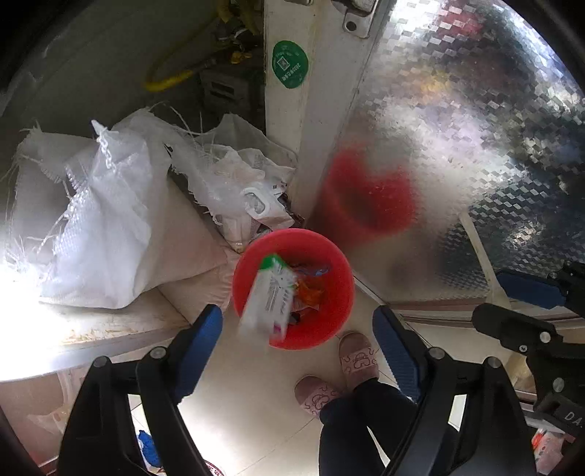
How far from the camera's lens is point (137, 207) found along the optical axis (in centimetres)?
13.6

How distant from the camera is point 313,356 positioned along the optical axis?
0.560 metres

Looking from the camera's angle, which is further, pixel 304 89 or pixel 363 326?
pixel 363 326

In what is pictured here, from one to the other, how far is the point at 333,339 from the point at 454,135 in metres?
0.570

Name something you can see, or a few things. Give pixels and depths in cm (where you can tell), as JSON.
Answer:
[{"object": "mirrored cabinet door", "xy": [457, 147], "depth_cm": 12.1}, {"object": "white-and-green carton", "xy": [271, 297]}, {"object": "red bin", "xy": [293, 289]}]

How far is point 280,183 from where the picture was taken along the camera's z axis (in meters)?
0.383

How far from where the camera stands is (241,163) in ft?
0.981

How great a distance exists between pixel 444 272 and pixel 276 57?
0.327m

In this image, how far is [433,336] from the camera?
48.1cm

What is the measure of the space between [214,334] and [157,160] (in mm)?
128

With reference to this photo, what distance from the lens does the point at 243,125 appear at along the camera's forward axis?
27.7cm

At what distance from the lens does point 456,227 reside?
0.602 ft

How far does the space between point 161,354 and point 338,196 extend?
11.30 inches

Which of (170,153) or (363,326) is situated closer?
(170,153)

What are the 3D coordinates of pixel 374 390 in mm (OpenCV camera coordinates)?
(196, 357, 436)

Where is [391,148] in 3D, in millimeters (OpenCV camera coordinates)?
(87, -87, 175)

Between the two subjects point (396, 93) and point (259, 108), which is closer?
point (396, 93)

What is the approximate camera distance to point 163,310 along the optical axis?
1.202 feet
